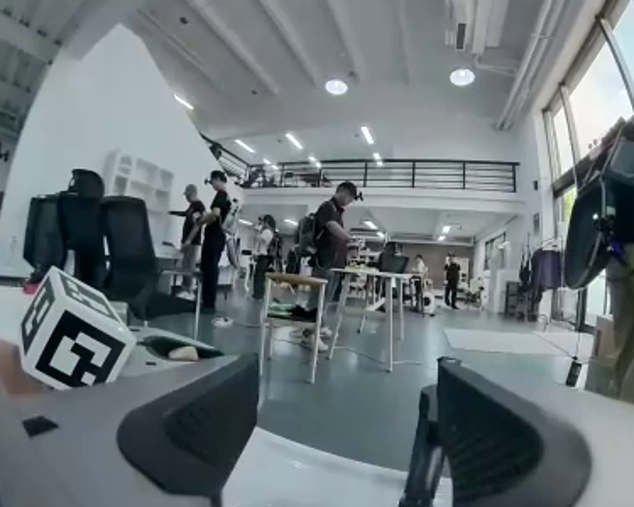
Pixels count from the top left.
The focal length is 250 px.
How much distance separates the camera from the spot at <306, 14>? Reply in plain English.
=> 4.15m or so.
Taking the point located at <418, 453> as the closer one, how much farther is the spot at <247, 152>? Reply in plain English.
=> By about 7.51m.
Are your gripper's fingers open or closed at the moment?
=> Open, with a gap between them
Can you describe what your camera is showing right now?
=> Between two dark gripper fingers, I see a large white hall with a grey floor, several people standing around small tables, office chairs and a black-and-white marker cube on the left, and tall windows on the right.
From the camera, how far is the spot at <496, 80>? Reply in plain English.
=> Looks like 4.35m.
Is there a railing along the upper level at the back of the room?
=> Yes, a dark railing runs along the upper level.
